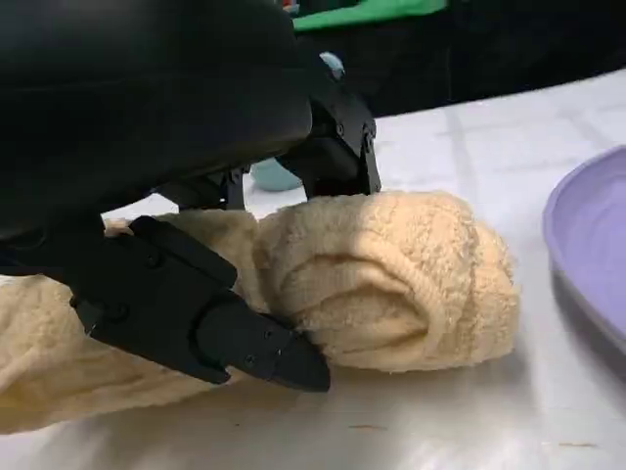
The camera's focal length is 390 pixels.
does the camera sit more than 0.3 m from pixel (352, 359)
no
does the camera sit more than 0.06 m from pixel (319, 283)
yes
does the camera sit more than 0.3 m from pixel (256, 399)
no
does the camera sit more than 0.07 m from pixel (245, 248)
yes
